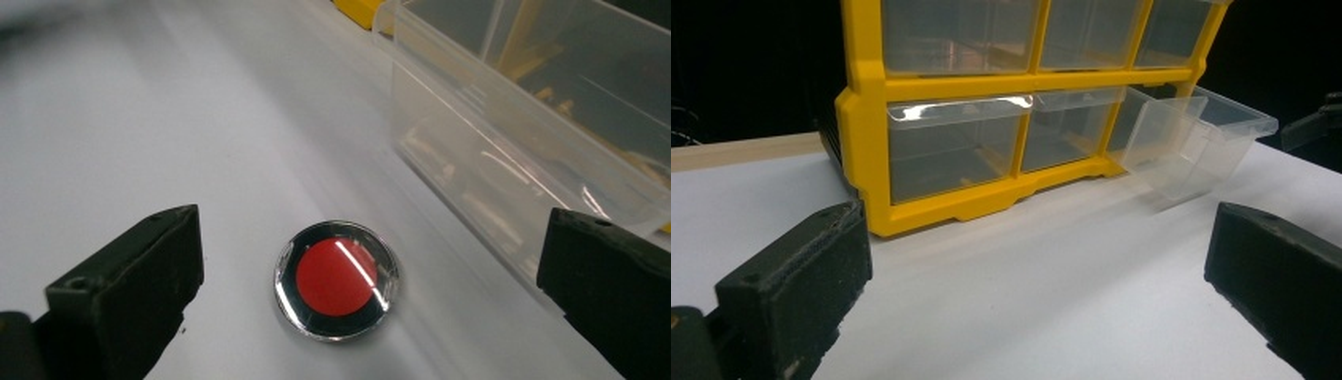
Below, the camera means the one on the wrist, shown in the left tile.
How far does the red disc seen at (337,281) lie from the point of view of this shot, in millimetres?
173 mm.
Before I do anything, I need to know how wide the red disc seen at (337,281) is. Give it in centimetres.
4.0 cm.
